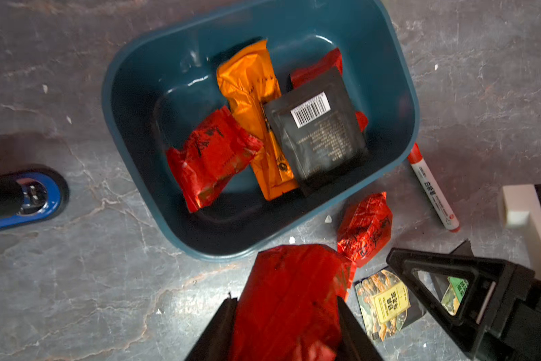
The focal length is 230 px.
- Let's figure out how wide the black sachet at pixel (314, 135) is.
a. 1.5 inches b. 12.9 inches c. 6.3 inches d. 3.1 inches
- d
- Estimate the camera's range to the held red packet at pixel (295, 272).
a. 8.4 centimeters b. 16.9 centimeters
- a
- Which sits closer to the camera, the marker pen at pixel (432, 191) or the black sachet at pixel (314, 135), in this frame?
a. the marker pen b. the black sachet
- b
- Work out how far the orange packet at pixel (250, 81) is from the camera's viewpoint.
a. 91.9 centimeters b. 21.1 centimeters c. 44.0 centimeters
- b
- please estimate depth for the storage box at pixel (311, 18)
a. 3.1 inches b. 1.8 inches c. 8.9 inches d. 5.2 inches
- c
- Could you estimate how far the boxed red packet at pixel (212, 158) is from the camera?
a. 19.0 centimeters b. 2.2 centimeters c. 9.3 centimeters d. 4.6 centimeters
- a
